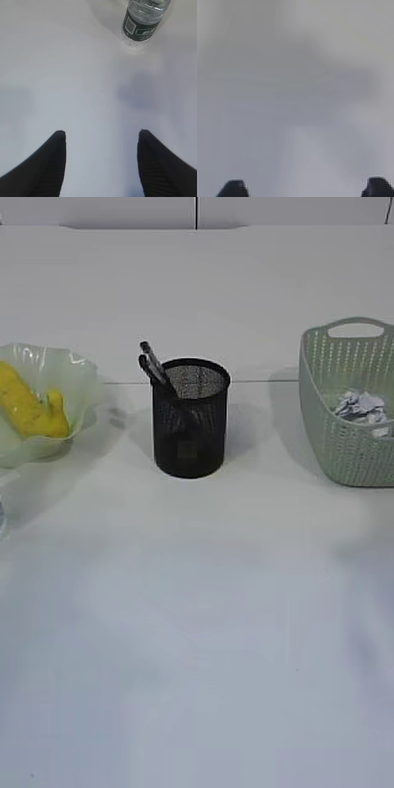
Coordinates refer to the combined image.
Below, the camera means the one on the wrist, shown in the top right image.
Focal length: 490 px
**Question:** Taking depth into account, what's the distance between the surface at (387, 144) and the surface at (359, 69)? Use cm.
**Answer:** about 5.9 cm

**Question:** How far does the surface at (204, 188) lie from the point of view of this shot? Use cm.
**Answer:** about 34.8 cm

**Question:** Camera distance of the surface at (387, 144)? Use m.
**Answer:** about 0.348 m

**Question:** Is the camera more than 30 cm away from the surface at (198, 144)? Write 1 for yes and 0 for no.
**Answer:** 1

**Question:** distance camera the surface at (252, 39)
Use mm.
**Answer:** about 367 mm

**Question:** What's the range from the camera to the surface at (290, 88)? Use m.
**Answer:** about 0.359 m

